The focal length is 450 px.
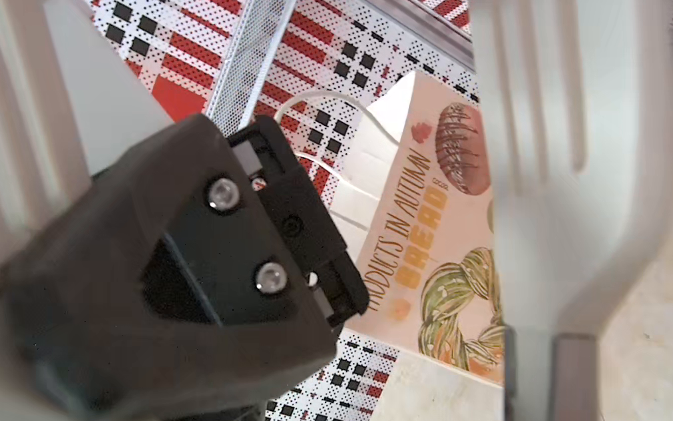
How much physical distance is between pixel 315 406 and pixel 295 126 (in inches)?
18.94

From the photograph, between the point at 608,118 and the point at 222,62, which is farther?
the point at 222,62

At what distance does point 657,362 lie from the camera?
349 millimetres

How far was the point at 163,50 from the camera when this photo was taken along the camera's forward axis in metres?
0.703

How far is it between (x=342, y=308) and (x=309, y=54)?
65.2 centimetres

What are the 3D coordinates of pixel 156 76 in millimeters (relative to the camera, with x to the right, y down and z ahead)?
(-262, -182, 707)

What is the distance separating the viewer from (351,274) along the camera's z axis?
5.50 inches

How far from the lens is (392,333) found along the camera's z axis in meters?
0.346

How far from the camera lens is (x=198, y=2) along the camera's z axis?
70.2 centimetres

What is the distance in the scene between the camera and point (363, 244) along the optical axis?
0.335 meters

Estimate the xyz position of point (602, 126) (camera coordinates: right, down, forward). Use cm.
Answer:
(3.2, -0.9, 5.2)

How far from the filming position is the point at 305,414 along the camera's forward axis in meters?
0.828

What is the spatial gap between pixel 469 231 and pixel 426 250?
0.044 meters

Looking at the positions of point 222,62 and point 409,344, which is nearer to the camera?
point 409,344

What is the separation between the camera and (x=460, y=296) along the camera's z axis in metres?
0.361

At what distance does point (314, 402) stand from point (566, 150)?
2.783 ft
